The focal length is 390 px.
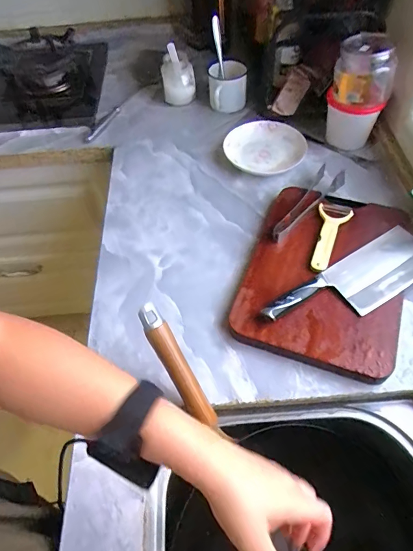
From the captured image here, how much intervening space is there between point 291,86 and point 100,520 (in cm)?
91.8

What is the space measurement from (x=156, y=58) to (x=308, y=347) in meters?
0.858

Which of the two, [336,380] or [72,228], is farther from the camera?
[72,228]

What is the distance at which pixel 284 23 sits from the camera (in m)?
0.884

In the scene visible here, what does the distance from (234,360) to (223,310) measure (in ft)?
0.272

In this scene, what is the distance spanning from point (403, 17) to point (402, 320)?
1.785 feet

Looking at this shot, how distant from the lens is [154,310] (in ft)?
1.649

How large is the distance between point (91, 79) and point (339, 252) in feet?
2.744

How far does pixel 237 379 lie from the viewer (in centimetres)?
55.5

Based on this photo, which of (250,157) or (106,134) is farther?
(106,134)

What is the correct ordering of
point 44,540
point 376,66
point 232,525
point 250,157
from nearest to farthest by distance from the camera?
point 232,525, point 44,540, point 376,66, point 250,157

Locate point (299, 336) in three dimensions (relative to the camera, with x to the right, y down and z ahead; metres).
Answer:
(0.136, 0.090, 0.567)

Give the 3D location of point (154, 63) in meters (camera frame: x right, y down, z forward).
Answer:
(-0.135, -0.555, 1.011)

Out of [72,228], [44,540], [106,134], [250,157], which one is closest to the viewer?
[44,540]

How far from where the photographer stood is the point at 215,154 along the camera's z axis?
2.903ft

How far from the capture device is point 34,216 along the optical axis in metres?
1.114

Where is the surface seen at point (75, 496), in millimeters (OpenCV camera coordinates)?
(-160, 269, 472)

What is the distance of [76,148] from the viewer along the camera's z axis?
912 millimetres

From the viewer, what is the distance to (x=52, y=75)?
106.3 cm

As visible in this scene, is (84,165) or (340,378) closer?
(340,378)

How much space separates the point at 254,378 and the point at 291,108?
25.48 inches

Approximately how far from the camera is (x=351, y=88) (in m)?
0.741

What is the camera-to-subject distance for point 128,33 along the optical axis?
1.254 metres
